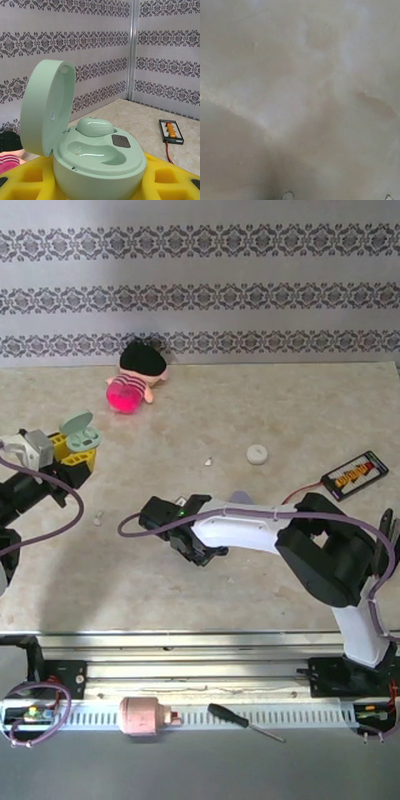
What is the depth value of the spot at pixel x=351, y=138? Tell me briefly.
Answer:
Close to 10.8 cm.
Length of the straight line joining the spot at pixel x=241, y=127 and the spot at pixel x=264, y=181? Tell me briefly.
Answer:
2.0 cm
Checking: how far is the spot at pixel x=220, y=71 from my camera right now? Tell me briefly.
Answer:
Close to 7.8 cm.
i need the depth for the spot at pixel x=337, y=44
Tell me briefly.
Answer:
9.6 cm, roughly.
Need the camera-distance difference: the spot at pixel x=391, y=49 minus the spot at pixel x=241, y=127. Tell me briefly.
Answer:
Approximately 2.4 cm.
Tell me how far into the scene the spot at pixel x=264, y=181 sits, measured from the camera. Tell me briefly.
Answer:
Maybe 9.3 cm.
how far the spot at pixel x=291, y=95 from the spot at pixel x=351, y=138
Tell me briefly.
Answer:
approx 3.1 cm
